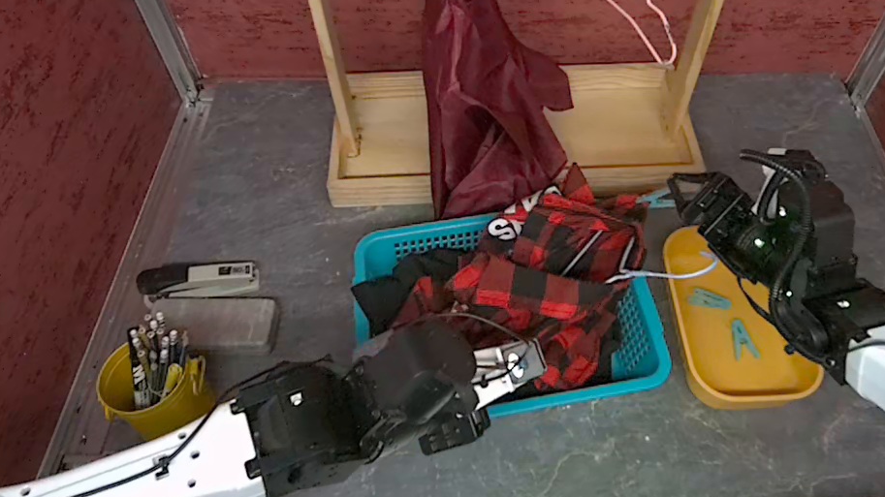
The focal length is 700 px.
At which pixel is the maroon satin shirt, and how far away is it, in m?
(490, 143), 0.957 m
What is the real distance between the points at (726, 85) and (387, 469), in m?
0.828
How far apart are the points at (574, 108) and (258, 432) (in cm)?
78.5
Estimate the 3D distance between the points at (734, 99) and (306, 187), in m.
0.736
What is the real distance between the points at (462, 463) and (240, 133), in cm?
64.4
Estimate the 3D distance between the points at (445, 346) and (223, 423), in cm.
16.7
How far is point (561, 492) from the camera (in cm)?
81.7
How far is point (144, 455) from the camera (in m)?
0.471
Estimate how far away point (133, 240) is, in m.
1.083
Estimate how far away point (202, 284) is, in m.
0.957
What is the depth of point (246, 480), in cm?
47.5
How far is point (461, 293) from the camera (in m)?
0.780
